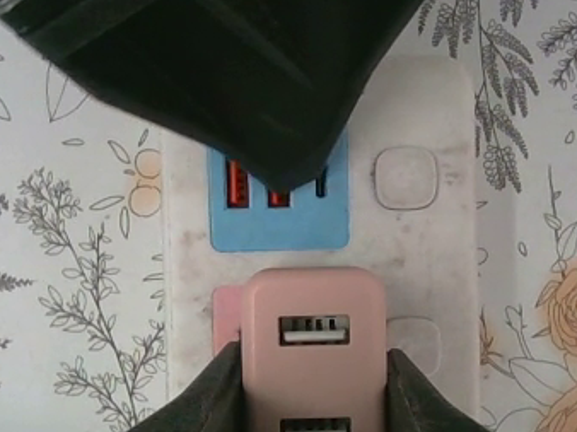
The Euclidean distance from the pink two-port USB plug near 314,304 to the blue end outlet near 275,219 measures 5.0 cm.
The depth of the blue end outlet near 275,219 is 16.4 cm.
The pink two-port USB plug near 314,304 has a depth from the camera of 11.7 cm.
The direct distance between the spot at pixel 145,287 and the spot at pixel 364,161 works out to 7.3 cm.
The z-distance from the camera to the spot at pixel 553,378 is 19.3 cm.
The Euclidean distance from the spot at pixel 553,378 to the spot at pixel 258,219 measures 10.2 cm.
